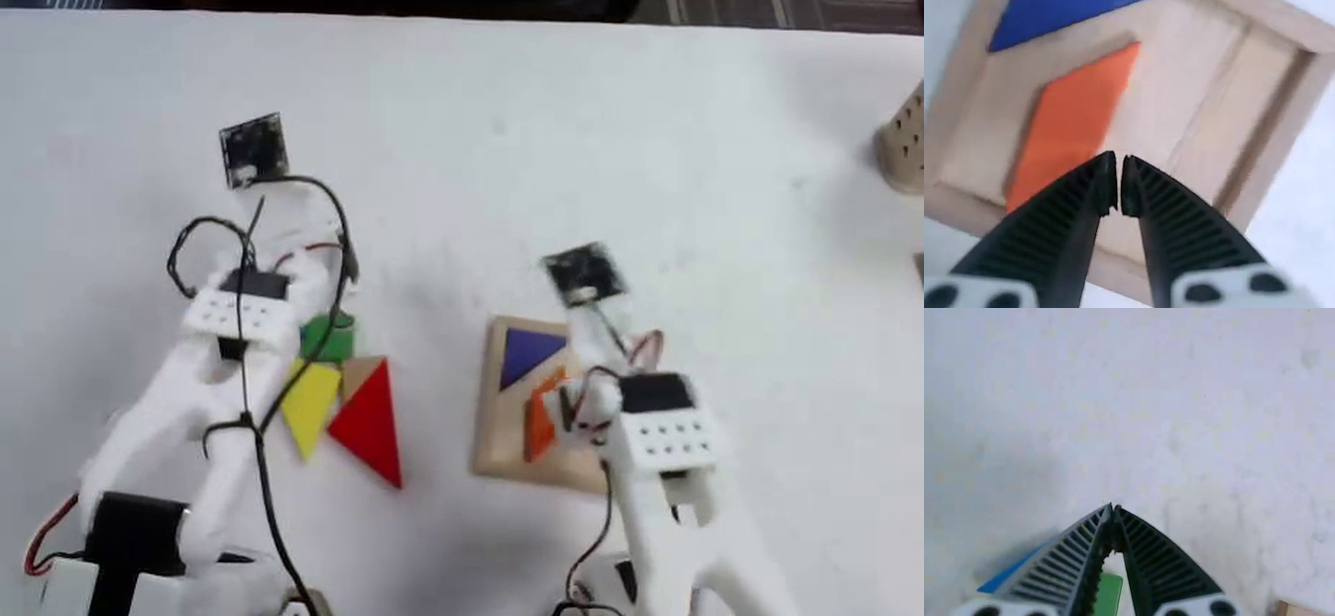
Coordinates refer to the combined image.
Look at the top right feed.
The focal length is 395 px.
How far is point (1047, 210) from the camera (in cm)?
10.0
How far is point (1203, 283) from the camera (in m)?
0.074
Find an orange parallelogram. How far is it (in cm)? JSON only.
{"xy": [1070, 116], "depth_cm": 14.6}
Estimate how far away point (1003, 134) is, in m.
0.149
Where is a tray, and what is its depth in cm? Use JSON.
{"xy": [1259, 116], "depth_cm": 15.0}
